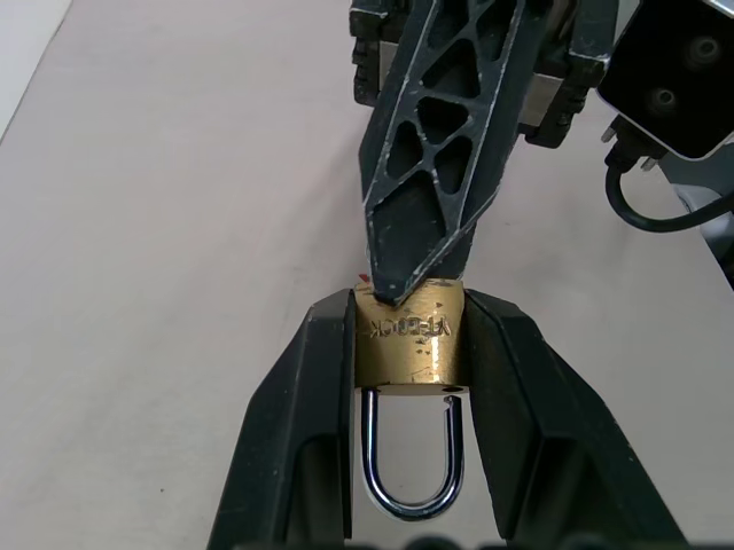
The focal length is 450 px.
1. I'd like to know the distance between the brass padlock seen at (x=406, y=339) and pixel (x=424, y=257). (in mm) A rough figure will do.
16
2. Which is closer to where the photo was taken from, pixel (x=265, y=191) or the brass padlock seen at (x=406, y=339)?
brass padlock seen at (x=406, y=339)
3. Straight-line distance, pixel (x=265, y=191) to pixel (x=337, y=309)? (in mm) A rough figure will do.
162
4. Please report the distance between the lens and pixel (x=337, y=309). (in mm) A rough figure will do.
83
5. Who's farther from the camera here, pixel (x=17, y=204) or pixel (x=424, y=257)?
pixel (x=17, y=204)
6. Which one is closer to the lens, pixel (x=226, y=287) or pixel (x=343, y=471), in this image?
pixel (x=343, y=471)
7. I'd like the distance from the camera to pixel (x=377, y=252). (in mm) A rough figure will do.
88
